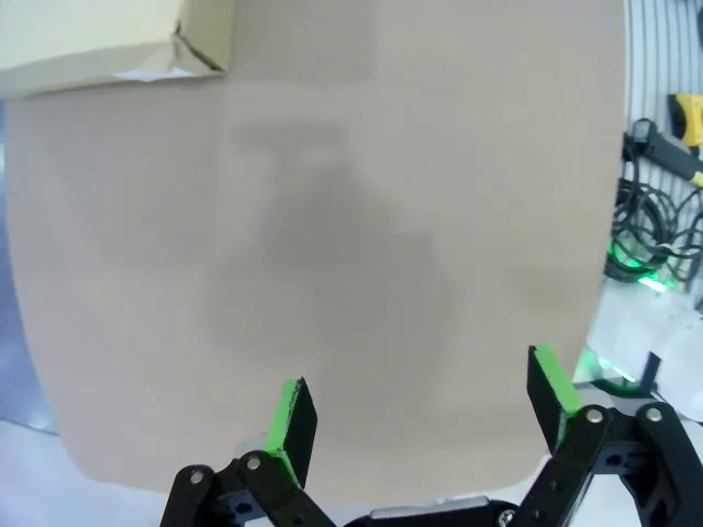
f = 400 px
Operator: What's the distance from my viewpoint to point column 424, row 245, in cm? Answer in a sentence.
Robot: The z-distance from the camera to point column 424, row 245 is 32.8 cm.
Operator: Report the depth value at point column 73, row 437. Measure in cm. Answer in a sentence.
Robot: From the lens, point column 73, row 437 is about 35.9 cm away.
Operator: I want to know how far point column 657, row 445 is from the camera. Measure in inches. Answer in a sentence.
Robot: Measured from the camera, point column 657, row 445 is 2.7 in away.
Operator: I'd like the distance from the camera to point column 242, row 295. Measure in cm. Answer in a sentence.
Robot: Looking through the camera, point column 242, row 295 is about 32.6 cm away.
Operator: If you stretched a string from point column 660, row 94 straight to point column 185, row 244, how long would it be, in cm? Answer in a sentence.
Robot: As the crow flies, point column 660, row 94 to point column 185, row 244 is 66.7 cm.
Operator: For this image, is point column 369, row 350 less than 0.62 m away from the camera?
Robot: Yes
